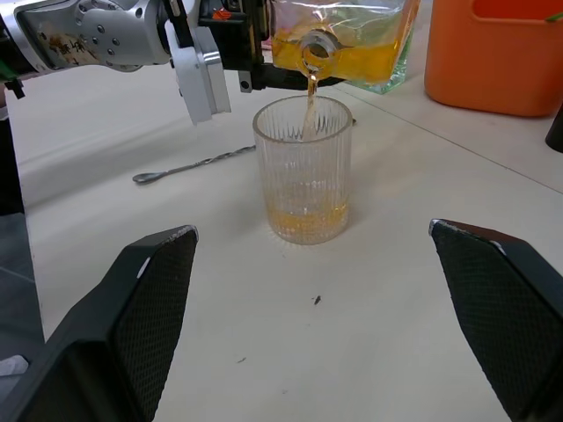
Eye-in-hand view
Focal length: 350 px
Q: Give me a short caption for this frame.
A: Robot arm pouring amber liquid into a ribbed glass
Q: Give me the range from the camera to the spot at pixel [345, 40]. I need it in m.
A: Close to 0.22 metres.
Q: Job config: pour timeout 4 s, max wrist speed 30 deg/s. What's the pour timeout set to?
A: The pour timeout is set to 4 s.
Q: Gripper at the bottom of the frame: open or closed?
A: Wide open
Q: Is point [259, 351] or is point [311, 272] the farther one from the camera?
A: Point [311, 272] is the farther one.
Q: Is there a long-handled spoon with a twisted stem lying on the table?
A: Yes, it's lying on the white tabletop.
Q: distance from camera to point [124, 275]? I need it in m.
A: About 0.07 metres.
